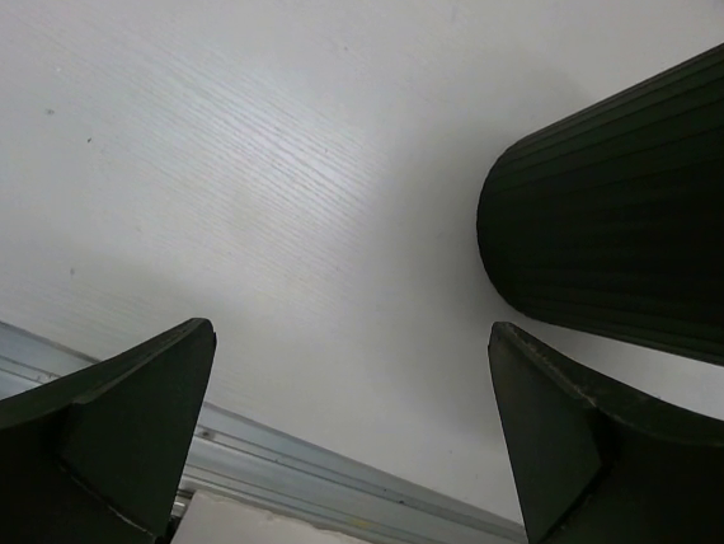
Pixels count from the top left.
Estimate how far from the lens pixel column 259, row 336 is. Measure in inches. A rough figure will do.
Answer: 15
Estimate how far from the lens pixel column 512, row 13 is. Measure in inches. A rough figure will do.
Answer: 18
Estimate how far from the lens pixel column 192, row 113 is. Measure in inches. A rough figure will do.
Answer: 14
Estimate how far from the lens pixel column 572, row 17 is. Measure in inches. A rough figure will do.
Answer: 19
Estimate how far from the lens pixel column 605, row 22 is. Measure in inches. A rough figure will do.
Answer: 20
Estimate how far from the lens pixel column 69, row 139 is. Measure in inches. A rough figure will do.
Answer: 13
